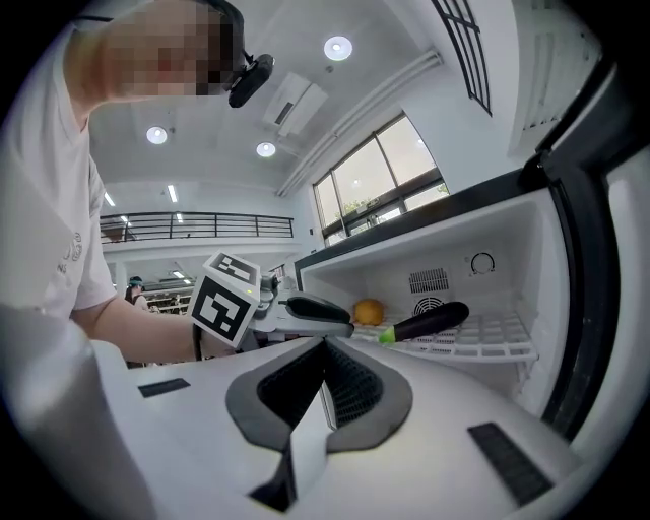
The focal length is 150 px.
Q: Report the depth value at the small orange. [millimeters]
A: Roughly 324 mm.
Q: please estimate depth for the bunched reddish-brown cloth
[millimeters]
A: No bunched reddish-brown cloth in view, so I can't say.
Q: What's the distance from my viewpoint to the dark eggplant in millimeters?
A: 199 mm, roughly.
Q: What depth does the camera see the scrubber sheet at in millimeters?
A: I don't see the scrubber sheet anywhere in the frame.
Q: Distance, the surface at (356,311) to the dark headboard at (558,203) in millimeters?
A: I can't spot any dark headboard.
